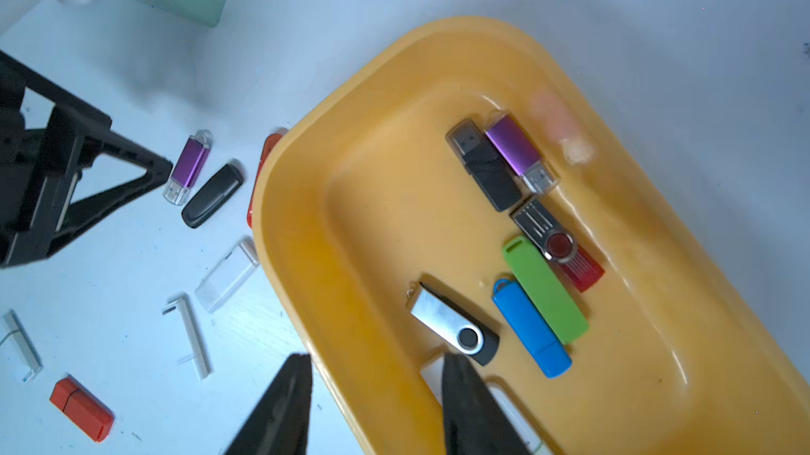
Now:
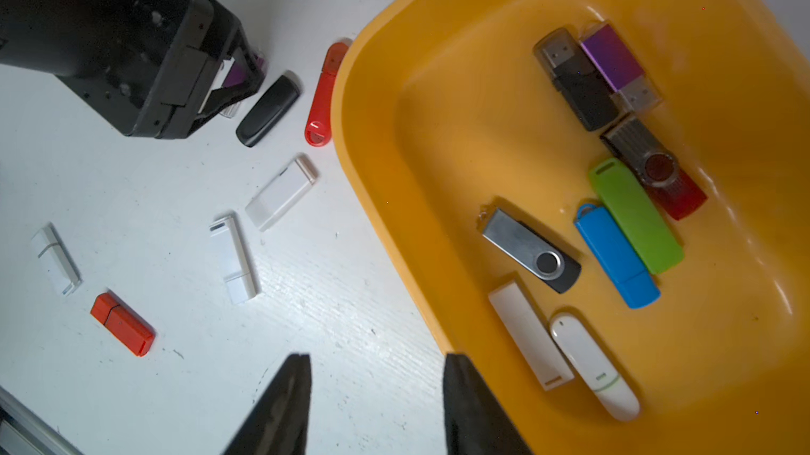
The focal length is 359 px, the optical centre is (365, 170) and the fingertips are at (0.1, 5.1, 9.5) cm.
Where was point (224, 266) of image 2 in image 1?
[178, 348]
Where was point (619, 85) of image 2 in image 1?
[521, 169]
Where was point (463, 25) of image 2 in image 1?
[382, 117]
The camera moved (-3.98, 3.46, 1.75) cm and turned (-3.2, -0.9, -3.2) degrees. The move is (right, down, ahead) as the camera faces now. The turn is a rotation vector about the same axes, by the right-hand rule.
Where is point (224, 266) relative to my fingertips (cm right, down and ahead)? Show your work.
In image 1: (178, 348)
Lens distortion: small, but non-square pixels can throw off triangulation
Depth by eye ≈ 24.6 cm
Right of the camera ≈ -9.7 cm
Down from the camera ≈ 6.1 cm
From the fingertips = (right, down, depth) − fingertips = (-9.7, 6.1, 24.6) − (0.1, 5.1, 9.5) = (-9.8, 1.0, 15.1) cm
If I closed now, would that point be between the fingertips? no
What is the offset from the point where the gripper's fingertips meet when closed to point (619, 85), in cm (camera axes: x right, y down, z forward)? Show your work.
In image 1: (521, 169)
Lens distortion: small
Without the rotation = (521, 169) rotated by (3.2, 0.9, 3.2) degrees = (528, 158)
Disparity in x = 528 − 619 = -91 px
Pixels from centre = 528 − 365 = 163 px
Depth = (focal length × move right − pixels from centre × move ahead) ÷ disparity = (359 × (-3.98) − 163 × 1.75) ÷ (-91) = (-1428.82 − 285.25) ÷ (-91) = -1714.07 ÷ (-91) = 18.8 cm
Right of the camera ≈ 13.3 cm
Down from the camera ≈ -4.2 cm
From the fingertips = (right, down, depth) − fingertips = (13.3, -4.2, 18.8) − (0.1, 5.1, 9.5) = (13.2, -9.3, 9.3) cm
If I closed now, would that point be between the fingertips? no
